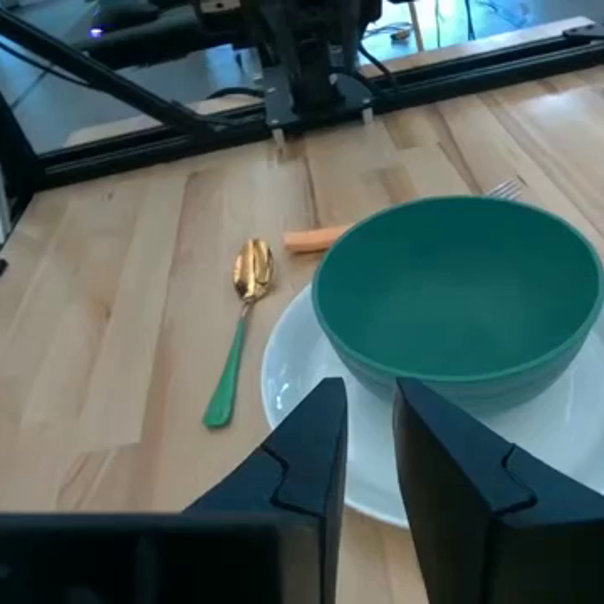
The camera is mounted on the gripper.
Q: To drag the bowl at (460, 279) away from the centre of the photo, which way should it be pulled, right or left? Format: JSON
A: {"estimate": "right"}
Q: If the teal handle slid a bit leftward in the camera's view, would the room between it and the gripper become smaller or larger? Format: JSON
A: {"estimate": "larger"}
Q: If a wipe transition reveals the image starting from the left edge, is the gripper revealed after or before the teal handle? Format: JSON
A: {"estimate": "after"}
